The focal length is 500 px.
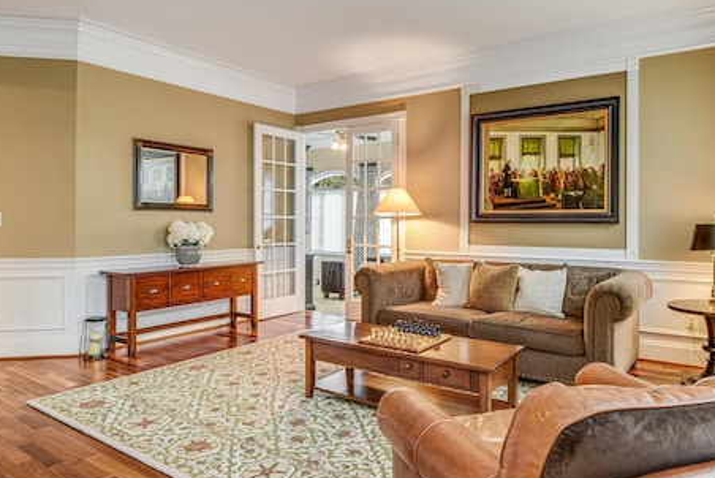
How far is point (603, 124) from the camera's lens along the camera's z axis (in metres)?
4.28

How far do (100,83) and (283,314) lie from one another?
320cm

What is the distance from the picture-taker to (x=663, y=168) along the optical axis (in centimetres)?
403

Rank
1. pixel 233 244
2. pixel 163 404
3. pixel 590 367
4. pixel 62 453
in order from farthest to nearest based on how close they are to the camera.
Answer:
pixel 233 244, pixel 163 404, pixel 62 453, pixel 590 367

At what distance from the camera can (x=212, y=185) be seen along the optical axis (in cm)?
560

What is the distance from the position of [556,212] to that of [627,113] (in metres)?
1.05

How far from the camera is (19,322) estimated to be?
15.1 feet

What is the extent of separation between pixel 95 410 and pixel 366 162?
3.80 meters

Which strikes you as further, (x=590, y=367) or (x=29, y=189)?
(x=29, y=189)

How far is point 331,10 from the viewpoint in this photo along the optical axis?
13.3 ft

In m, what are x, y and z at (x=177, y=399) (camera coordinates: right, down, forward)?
(-1.17, 1.05, 3.46)

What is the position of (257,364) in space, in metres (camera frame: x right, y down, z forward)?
(-0.80, 1.02, 4.21)

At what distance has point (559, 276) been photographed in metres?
3.97

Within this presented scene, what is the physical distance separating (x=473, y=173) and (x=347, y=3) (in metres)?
2.06

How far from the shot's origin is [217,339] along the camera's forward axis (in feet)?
17.0

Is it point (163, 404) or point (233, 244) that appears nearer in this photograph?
point (163, 404)

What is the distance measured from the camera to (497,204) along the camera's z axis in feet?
16.1

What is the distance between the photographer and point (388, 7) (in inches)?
156

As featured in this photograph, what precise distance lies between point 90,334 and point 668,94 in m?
5.34

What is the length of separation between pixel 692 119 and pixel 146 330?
16.7ft

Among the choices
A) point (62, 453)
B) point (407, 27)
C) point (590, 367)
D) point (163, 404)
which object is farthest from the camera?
point (407, 27)

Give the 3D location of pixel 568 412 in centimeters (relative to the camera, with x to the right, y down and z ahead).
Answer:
(39, 32, 91)
